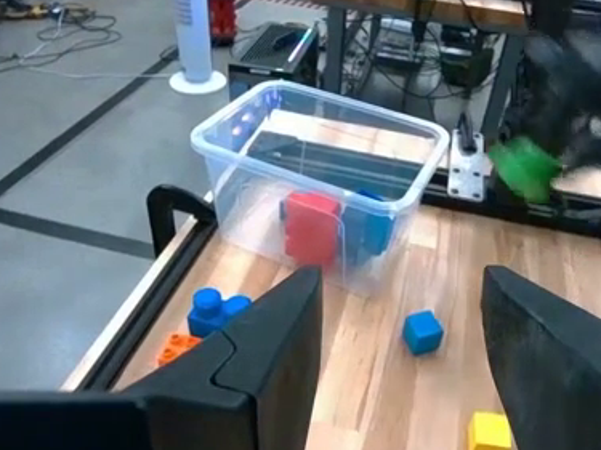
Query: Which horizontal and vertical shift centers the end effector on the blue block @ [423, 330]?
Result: 5.3 centimeters to the right, then 24.9 centimeters down
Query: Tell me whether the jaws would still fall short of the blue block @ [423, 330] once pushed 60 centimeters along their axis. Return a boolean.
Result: false
